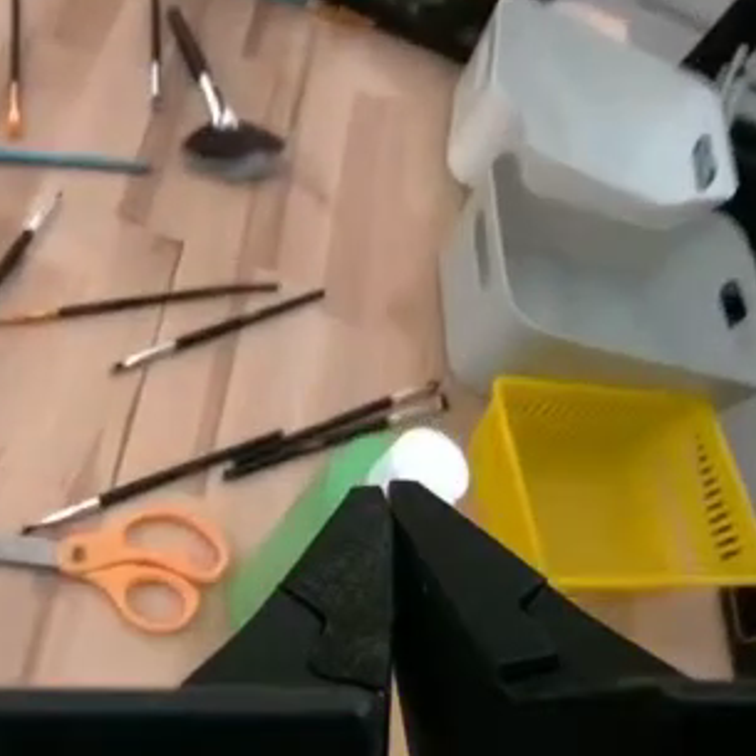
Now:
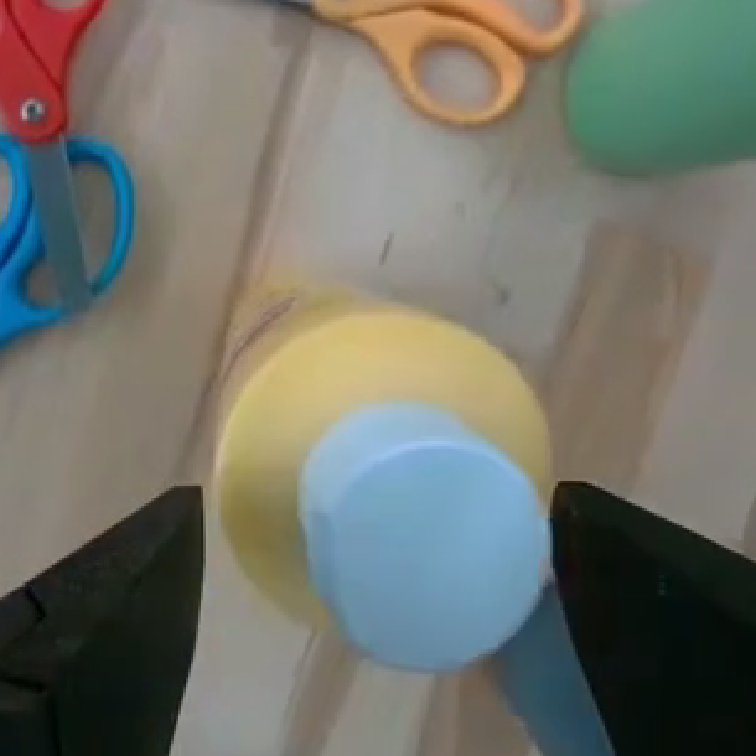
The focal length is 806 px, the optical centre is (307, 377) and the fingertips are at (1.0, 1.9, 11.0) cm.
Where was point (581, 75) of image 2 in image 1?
[233, 594]
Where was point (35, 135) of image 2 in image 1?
out of view
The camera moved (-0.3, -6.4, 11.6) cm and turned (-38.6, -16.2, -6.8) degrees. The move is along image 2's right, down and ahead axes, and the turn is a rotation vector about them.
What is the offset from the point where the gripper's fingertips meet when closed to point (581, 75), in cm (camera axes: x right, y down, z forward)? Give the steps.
In image 1: (233, 594)
Lens distortion: small
Without the rotation = (233, 594) rotated by (38.6, 16.2, 6.8) degrees = (482, 26)
Shift in x = 482 − 581 = -99 px
Pixels from centre = 482 − 307 = 175 px
Depth = (focal length × move right − pixels from centre × move ahead) ÷ shift = (806 × (-0.3) − 175 × 11.6) ÷ (-99) = (-241.8 − 2030) ÷ (-99) = -2271.8 ÷ (-99) = 22.9 cm
Right of the camera = (x − centre x) × depth ÷ focal length = (581 − 307) × 22.9 ÷ 806 = 7.8 cm
Down from the camera = (y − centre y) × depth ÷ focal length = (75 − 377) × 22.9 ÷ 806 = -8.6 cm
From the fingertips = (right, down, depth) − fingertips = (7.8, -8.6, 22.9) − (1.0, 1.9, 11.0) = (6.8, -10.5, 11.9) cm
If I closed now, would that point be between the fingertips? no
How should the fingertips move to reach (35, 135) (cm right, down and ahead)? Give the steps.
In image 1: out of view, so can't triangulate
Depth by eye ≈ 21.9 cm
Right of the camera = (x − centre x) × depth ÷ focal length = (35 − 307) × 21.9 ÷ 806 = -7.4 cm
Down from the camera = (y − centre y) × depth ÷ focal length = (135 − 377) × 21.9 ÷ 806 = -6.6 cm
From the fingertips = (right, down, depth) − fingertips = (-7.4, -6.6, 21.9) − (1.0, 1.9, 11.0) = (-8.4, -8.5, 10.9) cm
If I closed now, would that point be between the fingertips? no
